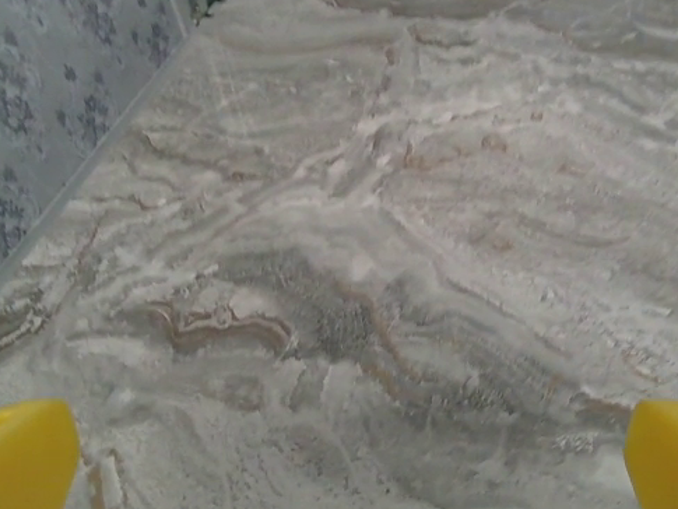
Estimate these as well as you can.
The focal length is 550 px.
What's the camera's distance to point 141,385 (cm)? 23 cm
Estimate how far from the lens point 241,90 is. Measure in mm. 370 mm
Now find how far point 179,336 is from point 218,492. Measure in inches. 3 in
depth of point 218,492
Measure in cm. 20 cm
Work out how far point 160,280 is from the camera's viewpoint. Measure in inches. 11 in
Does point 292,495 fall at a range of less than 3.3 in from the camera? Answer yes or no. no
